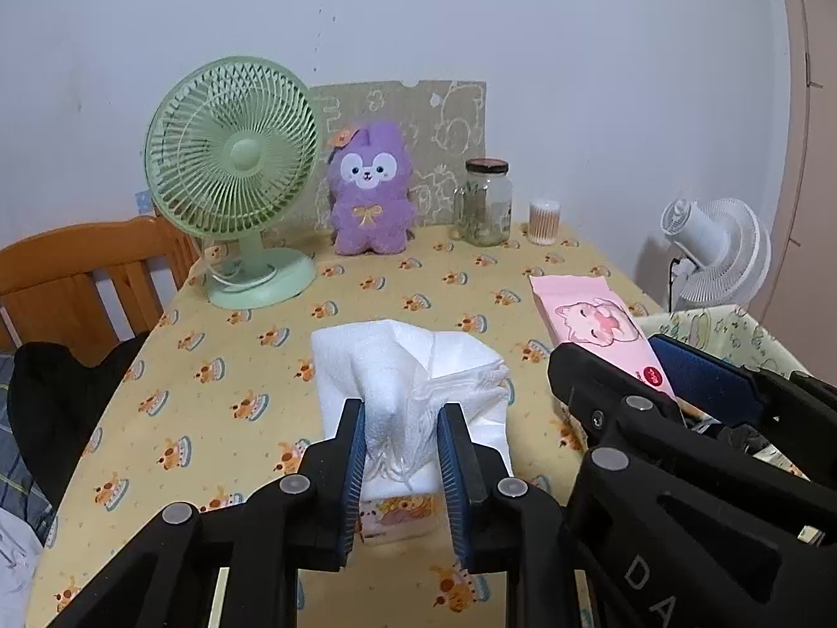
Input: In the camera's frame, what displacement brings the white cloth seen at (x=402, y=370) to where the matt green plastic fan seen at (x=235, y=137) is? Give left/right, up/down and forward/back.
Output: 17.5cm to the left, then 20.5cm up, then 22.2cm forward
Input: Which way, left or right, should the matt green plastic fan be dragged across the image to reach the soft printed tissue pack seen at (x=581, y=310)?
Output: right
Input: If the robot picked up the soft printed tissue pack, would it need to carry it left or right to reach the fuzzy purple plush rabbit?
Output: left
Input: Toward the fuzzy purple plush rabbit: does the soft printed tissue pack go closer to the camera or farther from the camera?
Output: farther
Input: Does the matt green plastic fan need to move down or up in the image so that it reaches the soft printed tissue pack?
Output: down
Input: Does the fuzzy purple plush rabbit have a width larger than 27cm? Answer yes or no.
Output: no
